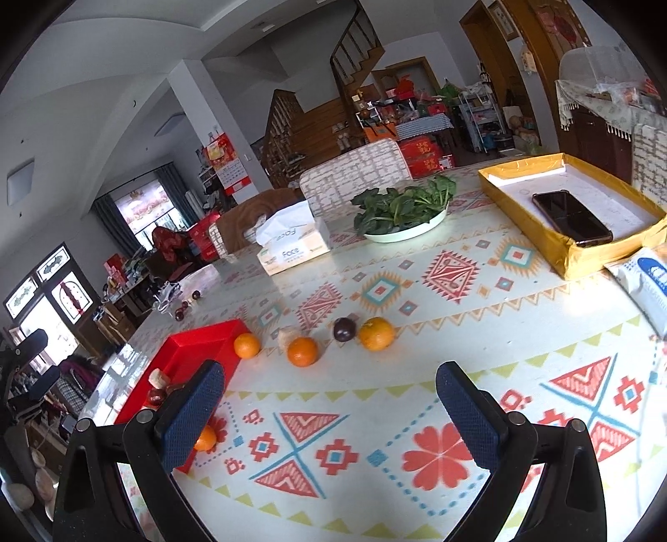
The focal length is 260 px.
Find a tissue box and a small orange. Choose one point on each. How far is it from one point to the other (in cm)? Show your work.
Tissue box: at (302, 243), depth ~ 48.3 cm
Small orange: at (376, 334), depth ~ 23.7 cm
Gap across the image ~ 16.0 cm
Depth gap = 48.3 - 23.7 = 24.6 cm
Distance = sqrt(gap across the image**2 + depth gap**2) = sqrt(16.0**2 + 24.6**2) = 29.3 cm
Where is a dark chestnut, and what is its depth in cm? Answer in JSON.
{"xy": [344, 326], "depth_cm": 27.3}
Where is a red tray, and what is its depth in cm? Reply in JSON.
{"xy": [181, 354], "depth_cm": 43.8}
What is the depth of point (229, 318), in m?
0.471
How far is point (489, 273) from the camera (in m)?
0.253
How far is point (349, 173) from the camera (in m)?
0.892
